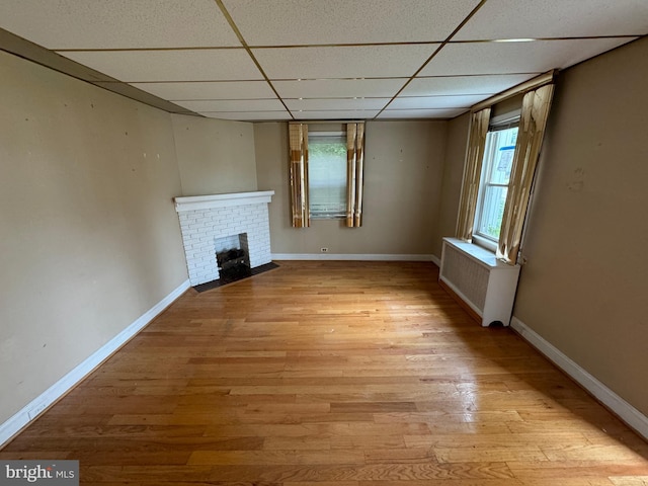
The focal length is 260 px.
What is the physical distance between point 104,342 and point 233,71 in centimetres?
254

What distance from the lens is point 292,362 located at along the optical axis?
7.30 feet

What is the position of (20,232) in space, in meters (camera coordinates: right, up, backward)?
(-1.95, 0.07, -1.66)

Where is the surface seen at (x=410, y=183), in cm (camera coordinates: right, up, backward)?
(147, 100, -437)

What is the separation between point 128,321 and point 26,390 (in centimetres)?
90

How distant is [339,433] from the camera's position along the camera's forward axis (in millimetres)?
1606

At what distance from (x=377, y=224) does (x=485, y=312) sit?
2296mm

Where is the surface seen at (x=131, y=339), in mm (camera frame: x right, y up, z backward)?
(-1921, -963, -2568)

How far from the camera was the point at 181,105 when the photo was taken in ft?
9.63

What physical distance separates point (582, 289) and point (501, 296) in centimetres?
73

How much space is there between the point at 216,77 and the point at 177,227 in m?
2.13

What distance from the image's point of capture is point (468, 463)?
143cm

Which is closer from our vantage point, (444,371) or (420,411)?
(420,411)

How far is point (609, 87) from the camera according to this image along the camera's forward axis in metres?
1.73

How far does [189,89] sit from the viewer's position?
7.60 feet

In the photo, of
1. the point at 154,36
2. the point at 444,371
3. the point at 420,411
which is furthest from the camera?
the point at 444,371

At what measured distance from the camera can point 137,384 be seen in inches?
79.5

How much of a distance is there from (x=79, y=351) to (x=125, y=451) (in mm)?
1024

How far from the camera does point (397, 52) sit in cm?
162

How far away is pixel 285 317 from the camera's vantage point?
2.93 metres

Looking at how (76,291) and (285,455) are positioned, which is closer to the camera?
(285,455)

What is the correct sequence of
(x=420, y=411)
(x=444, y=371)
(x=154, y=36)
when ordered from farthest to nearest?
(x=444, y=371)
(x=420, y=411)
(x=154, y=36)
